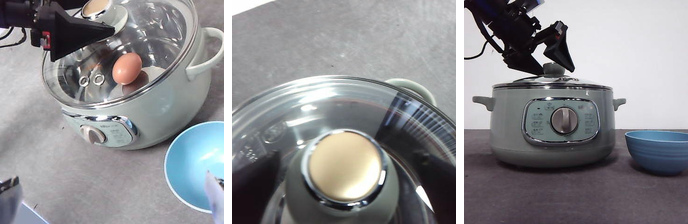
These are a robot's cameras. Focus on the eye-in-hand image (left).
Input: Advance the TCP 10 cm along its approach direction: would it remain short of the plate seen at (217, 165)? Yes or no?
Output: Yes.
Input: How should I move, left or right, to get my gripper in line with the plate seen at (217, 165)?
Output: Right.
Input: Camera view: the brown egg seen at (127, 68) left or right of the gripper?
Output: Right.
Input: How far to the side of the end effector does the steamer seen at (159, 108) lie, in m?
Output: Right 0.056 m.
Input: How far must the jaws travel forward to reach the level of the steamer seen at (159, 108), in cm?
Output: 21.8 cm.
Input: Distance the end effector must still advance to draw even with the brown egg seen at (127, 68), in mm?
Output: 317 mm.
